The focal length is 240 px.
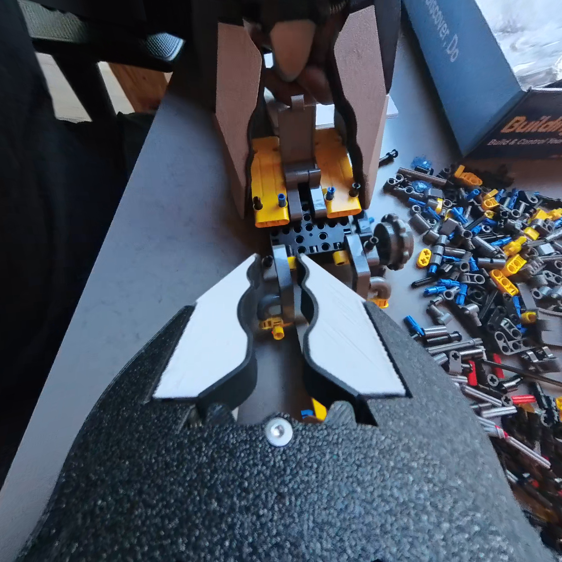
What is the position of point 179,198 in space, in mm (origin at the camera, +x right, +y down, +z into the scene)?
(-85, -69, 197)

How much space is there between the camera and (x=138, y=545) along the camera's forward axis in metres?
0.04

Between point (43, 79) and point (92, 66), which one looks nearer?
point (43, 79)

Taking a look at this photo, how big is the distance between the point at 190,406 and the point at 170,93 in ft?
0.95

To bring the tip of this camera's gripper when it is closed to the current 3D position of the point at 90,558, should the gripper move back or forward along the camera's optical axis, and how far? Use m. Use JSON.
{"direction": "back", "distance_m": 0.116}

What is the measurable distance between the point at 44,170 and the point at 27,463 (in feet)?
0.76

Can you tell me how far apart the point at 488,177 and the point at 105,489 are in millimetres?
306

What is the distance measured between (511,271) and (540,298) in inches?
1.02

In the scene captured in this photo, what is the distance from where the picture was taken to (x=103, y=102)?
38.9 cm

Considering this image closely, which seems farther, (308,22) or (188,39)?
(188,39)

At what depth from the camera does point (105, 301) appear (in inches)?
6.63

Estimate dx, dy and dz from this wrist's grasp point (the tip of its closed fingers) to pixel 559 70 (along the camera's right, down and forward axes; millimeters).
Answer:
(234, -163, 45)

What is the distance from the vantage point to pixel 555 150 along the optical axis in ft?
0.69

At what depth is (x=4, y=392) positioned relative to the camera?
215 mm

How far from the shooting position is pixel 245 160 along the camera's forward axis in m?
0.15

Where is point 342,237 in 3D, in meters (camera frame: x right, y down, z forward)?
(0.042, -0.029, 0.160)

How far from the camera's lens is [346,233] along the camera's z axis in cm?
16.0

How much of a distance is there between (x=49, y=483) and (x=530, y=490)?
0.27 metres

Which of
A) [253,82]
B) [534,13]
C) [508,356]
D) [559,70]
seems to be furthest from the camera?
[534,13]

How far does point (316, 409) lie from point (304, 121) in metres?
0.18

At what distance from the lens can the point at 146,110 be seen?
921 millimetres

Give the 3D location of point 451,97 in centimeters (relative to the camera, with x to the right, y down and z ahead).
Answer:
(15.7, -16.9, 21.8)

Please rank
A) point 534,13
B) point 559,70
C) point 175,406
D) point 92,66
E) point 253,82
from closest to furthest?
1. point 175,406
2. point 253,82
3. point 559,70
4. point 534,13
5. point 92,66

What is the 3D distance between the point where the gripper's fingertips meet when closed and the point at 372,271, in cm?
7.4

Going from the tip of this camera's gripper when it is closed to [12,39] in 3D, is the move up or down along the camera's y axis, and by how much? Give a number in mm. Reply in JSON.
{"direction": "up", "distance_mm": 165}

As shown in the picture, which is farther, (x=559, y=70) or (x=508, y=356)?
(x=559, y=70)

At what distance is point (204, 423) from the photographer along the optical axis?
0.213 feet
